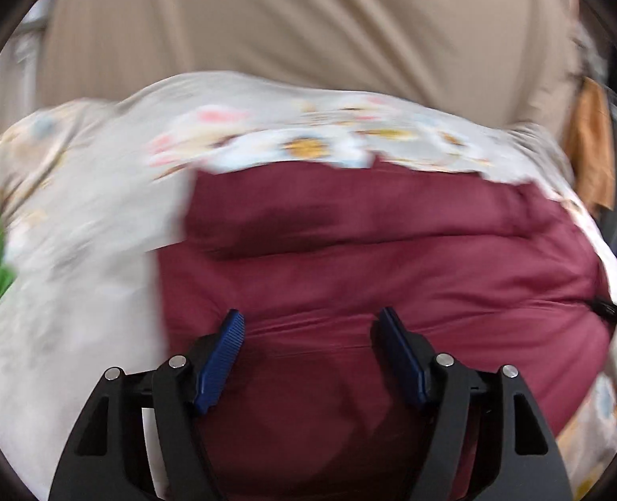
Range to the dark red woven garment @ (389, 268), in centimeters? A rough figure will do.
It's 13cm away.
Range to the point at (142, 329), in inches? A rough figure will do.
It's roughly 5in from the lens.
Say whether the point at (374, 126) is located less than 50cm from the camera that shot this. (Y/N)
Y
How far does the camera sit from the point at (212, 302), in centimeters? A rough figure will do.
The point at (212, 302) sits about 13cm away.
